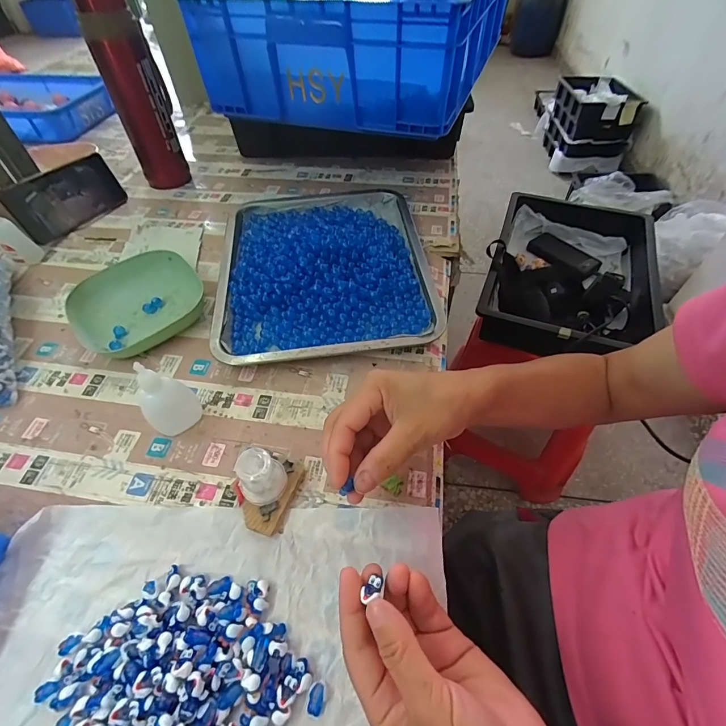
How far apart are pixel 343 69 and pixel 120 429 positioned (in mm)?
520

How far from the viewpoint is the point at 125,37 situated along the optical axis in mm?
528

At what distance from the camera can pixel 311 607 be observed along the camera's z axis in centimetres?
28.9

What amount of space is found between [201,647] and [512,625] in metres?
0.262

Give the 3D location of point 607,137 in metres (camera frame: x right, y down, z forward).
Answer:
(1.115, -1.027, 1.755)

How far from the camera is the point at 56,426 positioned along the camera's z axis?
0.387m

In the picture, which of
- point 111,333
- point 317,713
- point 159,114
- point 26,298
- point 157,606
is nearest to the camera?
point 317,713

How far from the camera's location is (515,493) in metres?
1.027

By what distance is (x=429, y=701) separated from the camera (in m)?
0.197

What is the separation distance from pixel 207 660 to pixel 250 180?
2.224 ft

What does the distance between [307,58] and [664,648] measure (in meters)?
0.723

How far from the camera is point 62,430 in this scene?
1.261 ft

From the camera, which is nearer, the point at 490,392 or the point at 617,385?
the point at 490,392

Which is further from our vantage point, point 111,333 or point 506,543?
point 111,333

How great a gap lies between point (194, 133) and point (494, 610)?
39.52 inches

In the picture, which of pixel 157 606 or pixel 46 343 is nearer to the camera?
pixel 157 606

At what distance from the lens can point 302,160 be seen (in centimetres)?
71.9

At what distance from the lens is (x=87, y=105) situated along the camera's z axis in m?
0.854

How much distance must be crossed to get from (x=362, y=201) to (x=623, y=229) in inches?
26.04

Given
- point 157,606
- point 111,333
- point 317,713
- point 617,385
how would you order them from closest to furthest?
point 317,713 < point 157,606 < point 617,385 < point 111,333

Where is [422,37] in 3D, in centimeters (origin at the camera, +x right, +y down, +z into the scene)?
(7.0, -38.8, 45.8)

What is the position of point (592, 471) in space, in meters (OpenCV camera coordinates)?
(0.651, 0.308, 1.093)

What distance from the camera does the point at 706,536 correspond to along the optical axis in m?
0.229
